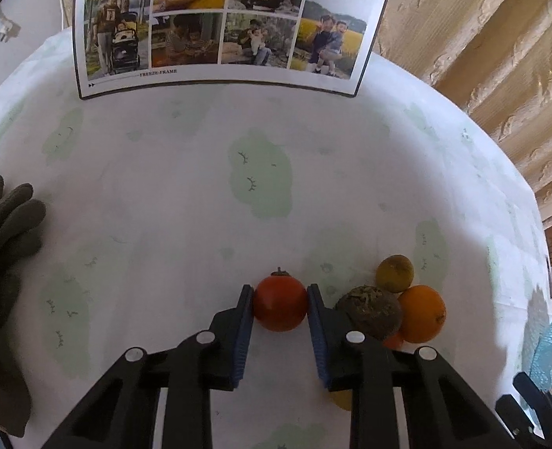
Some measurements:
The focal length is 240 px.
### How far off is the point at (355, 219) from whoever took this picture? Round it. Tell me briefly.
It's roughly 17 cm from the lens.

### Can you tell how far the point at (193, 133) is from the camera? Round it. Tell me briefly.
17 cm or so.

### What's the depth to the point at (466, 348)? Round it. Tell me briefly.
15 cm.

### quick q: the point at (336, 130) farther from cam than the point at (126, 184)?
Yep

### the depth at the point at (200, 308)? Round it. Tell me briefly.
Roughly 12 cm from the viewpoint.

